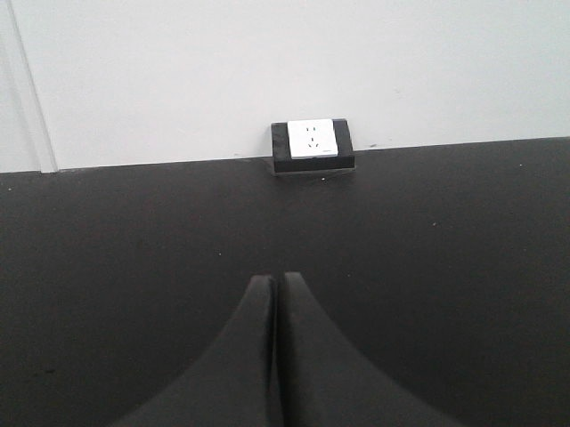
How far away from the viewer does the spot at pixel (486,310) sit? No need to be exact. -> 0.45 metres
Assess if the spot at pixel (305,392) is at a larger distance from the camera than the spot at pixel (282,43). (Y/N) -> N
Is the spot at pixel (452,111) or the spot at pixel (305,403) the nearer one? -> The spot at pixel (305,403)
What's the depth to the spot at pixel (241,223)? No need to be exact. -> 0.64 metres
From this vantage point, how far off is the spot at pixel (116,269)? No need to be exact. -> 0.55 metres
Any idea how far the spot at pixel (116,269) is from the spot at pixel (305,392)? No need to be exact. -> 0.53 metres
From the spot at pixel (452,111), how far is the spot at pixel (305,403)? No need to be exact. -> 0.89 metres
